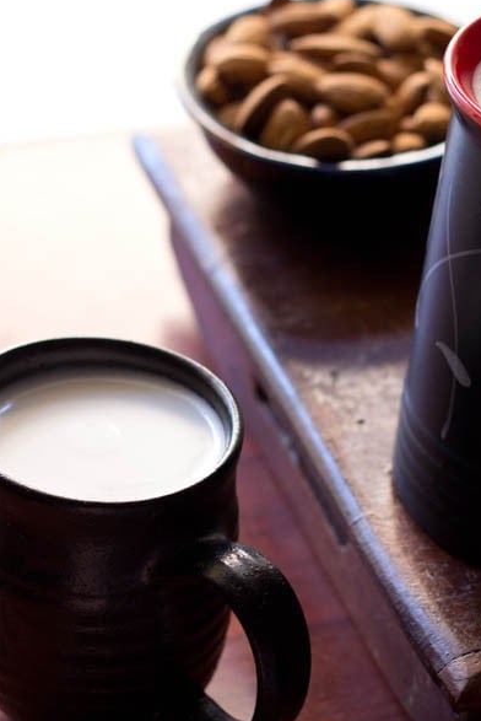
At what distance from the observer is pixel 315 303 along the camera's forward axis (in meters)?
0.78

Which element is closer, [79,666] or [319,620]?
[79,666]

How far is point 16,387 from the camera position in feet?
1.95

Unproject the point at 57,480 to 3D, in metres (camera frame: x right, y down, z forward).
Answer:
(-0.07, 0.04, 0.55)

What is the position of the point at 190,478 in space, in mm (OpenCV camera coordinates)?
(-19, 45, 563)

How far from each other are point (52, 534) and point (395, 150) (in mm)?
363

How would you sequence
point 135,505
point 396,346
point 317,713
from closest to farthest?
point 135,505 → point 317,713 → point 396,346

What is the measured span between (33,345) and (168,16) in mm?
1218

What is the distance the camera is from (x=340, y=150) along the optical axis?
0.79 metres

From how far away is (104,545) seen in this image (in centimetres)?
53

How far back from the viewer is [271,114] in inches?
32.0

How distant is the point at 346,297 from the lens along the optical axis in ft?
2.59

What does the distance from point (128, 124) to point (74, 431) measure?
1.01 m

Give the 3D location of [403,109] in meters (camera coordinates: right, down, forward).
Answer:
(0.09, -0.14, 0.83)

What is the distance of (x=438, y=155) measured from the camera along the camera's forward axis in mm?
793

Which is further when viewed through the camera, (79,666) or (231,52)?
(231,52)

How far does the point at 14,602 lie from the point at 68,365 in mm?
107

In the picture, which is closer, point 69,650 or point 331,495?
point 69,650

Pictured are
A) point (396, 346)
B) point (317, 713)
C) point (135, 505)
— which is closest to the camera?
point (135, 505)

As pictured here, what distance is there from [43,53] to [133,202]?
679 mm

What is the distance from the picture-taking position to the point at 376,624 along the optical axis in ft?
2.13

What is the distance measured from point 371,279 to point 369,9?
0.64 feet

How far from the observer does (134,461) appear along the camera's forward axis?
1.87 feet
